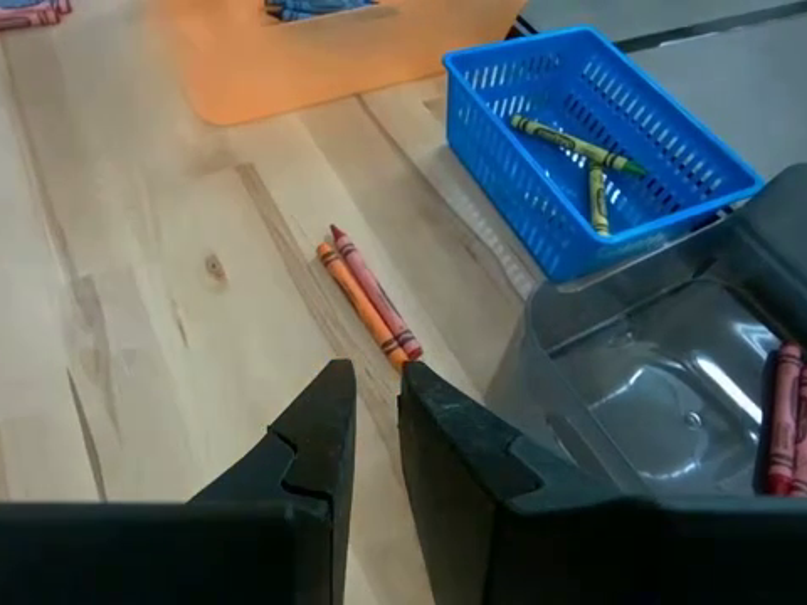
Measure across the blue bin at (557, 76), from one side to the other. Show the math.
Actual size ≈ 11.7 cm
Edge pixels: (494, 203), (655, 83)
Size in pixels = √((655 − 494)² + (203 − 83)²) = 201 px
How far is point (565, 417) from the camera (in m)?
0.190
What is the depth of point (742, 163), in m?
0.284
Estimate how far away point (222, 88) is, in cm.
33.2
